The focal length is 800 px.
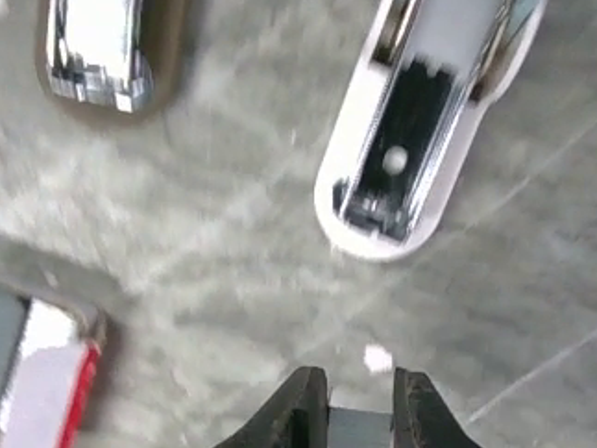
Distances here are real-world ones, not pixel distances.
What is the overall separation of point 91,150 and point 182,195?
2.1 cm

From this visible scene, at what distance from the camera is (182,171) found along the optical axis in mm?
178

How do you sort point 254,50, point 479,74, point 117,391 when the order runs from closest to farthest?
point 479,74, point 254,50, point 117,391

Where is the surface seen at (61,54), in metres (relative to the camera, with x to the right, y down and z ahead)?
(-0.043, -0.031, 0.158)

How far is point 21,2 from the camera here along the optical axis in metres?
0.172

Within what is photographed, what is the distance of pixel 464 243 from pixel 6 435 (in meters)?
0.106

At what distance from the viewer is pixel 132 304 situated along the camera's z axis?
7.39 inches

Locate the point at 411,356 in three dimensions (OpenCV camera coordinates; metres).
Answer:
(0.027, 0.031, 0.185)

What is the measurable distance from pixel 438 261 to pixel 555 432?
2.09 inches

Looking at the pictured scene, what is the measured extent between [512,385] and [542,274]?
0.028 metres

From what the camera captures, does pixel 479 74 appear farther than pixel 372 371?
No

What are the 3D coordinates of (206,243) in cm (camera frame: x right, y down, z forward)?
(-2.0, 0.5, 18.2)

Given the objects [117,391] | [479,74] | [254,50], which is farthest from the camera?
[117,391]

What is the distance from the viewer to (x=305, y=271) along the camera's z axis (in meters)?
0.182

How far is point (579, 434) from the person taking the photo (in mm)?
187

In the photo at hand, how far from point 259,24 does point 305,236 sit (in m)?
0.045

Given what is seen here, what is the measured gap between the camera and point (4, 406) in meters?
0.188

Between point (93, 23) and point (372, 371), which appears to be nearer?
point (93, 23)

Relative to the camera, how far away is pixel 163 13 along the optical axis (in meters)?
0.159

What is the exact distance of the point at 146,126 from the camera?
0.579 ft

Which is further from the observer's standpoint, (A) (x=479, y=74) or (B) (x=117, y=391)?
(B) (x=117, y=391)

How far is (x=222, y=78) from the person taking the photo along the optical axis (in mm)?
172

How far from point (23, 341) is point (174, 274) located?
0.036 m
